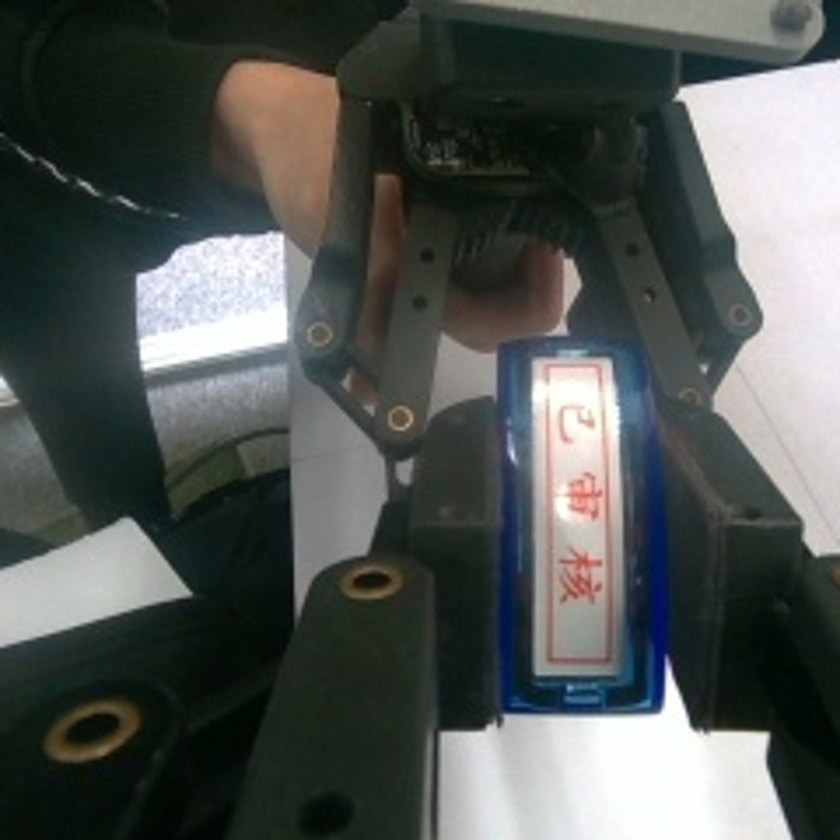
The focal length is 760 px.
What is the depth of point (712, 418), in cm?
9.8
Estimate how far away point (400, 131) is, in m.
0.155
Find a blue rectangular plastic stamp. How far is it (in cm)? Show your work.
Position in the image: (582, 484)
Edge pixels: (582, 344), (582, 712)
Size in the image = 712 - 344 = 368 px
Physical size ≈ 4.8 cm
Distance from the camera = focal length × physical size / size in the image = 760 × 4.8 / 368 = 9.9 cm
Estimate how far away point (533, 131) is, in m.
0.152
